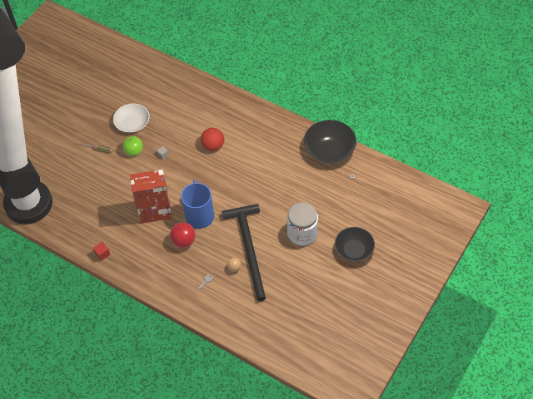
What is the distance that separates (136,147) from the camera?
2887 mm

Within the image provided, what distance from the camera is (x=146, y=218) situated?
109.14 inches

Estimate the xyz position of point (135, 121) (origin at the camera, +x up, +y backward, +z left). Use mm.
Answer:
(247, -2995, 415)

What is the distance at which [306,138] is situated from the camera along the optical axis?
113.68 inches

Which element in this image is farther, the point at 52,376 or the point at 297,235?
the point at 52,376

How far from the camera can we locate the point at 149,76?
3.100 m

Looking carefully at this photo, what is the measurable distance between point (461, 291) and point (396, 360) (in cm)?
98.3

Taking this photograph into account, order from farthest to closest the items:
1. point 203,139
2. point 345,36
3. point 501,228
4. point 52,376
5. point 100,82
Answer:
1. point 345,36
2. point 501,228
3. point 52,376
4. point 100,82
5. point 203,139

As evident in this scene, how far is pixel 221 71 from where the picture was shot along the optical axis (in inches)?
159.33

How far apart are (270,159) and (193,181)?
28.0 cm

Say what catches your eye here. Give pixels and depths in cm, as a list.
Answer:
- block [102,251]: 270.6 cm
- bowl [131,118]: 300.3 cm

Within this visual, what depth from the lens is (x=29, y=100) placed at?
306.3 centimetres

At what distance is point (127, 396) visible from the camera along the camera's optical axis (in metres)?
3.261

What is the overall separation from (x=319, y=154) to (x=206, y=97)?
0.428m

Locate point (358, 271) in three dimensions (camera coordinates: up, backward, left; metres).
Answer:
(-0.204, -2.681, -0.261)

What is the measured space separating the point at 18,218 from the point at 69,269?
792 millimetres

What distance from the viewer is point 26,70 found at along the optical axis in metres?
3.133

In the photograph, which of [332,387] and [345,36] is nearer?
[332,387]
